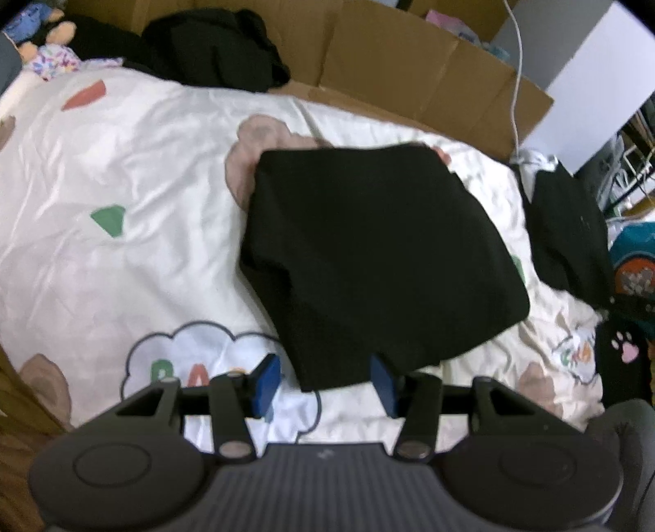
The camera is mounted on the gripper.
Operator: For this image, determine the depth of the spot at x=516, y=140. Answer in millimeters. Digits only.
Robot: 490
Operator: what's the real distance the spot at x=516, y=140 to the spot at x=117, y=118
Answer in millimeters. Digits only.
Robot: 724
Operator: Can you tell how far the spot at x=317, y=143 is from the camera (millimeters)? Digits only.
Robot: 396
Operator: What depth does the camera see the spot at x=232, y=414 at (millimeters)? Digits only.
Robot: 76
